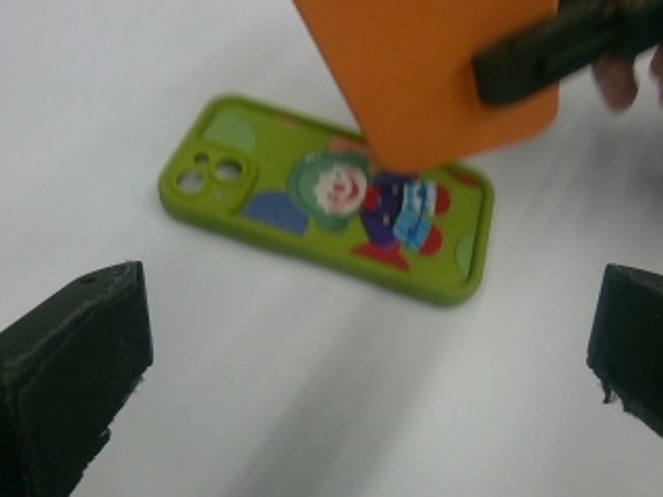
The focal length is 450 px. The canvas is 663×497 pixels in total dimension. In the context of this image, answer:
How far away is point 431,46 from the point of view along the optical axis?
0.484ft

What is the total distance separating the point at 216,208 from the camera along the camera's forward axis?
0.197 m

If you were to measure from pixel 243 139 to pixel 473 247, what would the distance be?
0.121m

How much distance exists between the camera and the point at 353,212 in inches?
8.08

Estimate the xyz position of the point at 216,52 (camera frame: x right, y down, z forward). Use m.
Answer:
(-0.068, -0.116, 0.263)

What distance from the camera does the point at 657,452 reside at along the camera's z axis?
17.8cm

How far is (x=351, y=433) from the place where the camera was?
0.552 feet

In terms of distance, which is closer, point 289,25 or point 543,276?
point 543,276

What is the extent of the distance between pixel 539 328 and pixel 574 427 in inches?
1.64

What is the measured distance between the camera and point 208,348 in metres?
0.178

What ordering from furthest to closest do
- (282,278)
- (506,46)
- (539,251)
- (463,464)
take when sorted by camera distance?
(539,251), (282,278), (463,464), (506,46)

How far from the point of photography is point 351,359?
18.2 centimetres

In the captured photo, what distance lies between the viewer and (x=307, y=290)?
0.639ft

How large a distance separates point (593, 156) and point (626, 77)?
7.9 centimetres

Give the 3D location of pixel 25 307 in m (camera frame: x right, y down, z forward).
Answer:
(-0.123, 0.024, 0.178)

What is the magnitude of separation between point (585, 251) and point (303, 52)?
19.3cm

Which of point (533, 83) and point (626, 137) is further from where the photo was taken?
point (626, 137)
